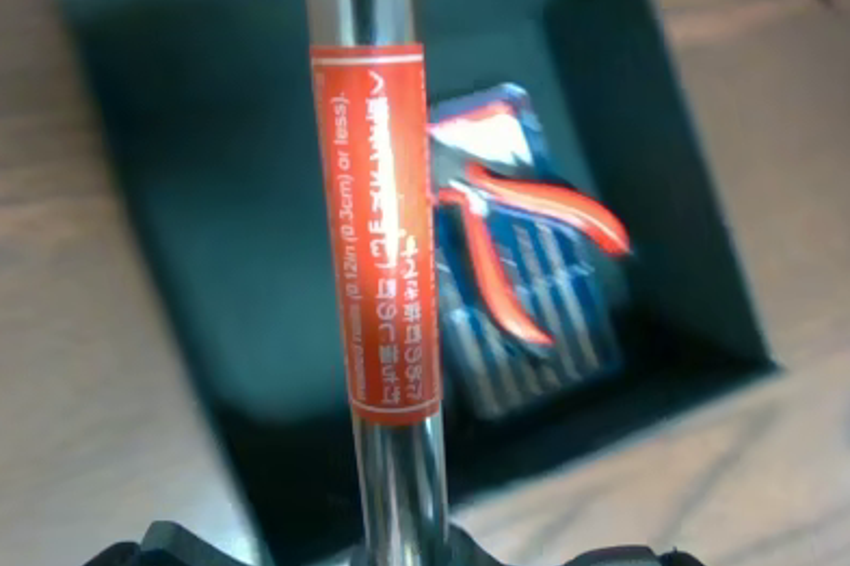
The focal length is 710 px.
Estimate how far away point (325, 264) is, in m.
0.29
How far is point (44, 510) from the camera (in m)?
0.26
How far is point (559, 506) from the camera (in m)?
0.32
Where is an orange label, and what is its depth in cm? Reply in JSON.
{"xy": [368, 78], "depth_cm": 5.8}
